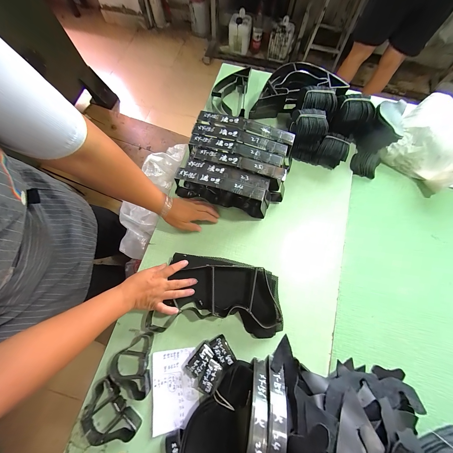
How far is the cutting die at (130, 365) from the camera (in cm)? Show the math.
Opposite edges: (140, 332), (136, 400)
Physical size ~ 15.6 cm
Size in pixels = sqrt((140 - 136)**2 + (400 - 332)**2) = 68 px
Focal length ~ 190 px
Distance from the camera = focal length * physical size / size in pixels = 190 * 15.6 / 68 = 43.6 cm
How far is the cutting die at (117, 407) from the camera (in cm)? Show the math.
Opposite edges: (94, 387), (131, 439)
Physical size ~ 13.8 cm
Size in pixels = sqrt((131 - 94)**2 + (439 - 387)**2) = 64 px
Distance from the camera = focal length * physical size / size in pixels = 190 * 13.8 / 64 = 41.0 cm
